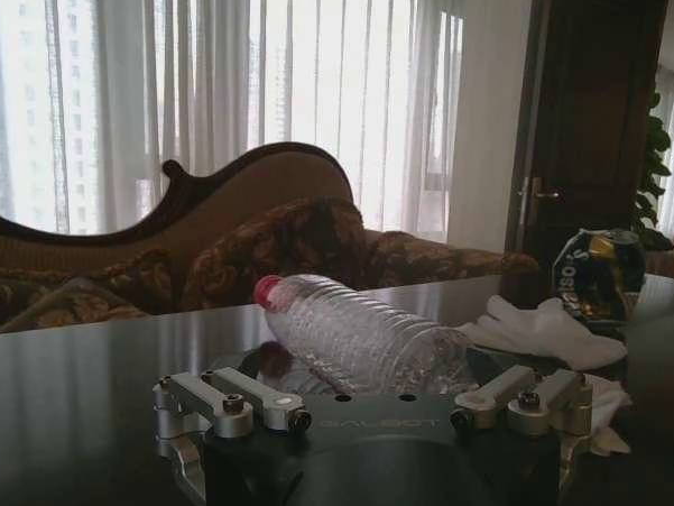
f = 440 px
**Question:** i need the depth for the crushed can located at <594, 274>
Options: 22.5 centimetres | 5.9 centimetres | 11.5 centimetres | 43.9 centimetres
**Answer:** 43.9 centimetres

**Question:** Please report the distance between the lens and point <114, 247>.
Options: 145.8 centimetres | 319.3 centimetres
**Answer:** 145.8 centimetres

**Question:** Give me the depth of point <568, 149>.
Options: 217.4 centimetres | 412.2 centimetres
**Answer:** 217.4 centimetres

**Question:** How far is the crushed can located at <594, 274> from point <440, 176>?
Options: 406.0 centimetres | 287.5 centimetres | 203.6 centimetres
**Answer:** 287.5 centimetres

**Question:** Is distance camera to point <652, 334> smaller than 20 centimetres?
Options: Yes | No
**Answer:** No

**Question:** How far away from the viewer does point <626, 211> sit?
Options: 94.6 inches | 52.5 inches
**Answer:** 94.6 inches

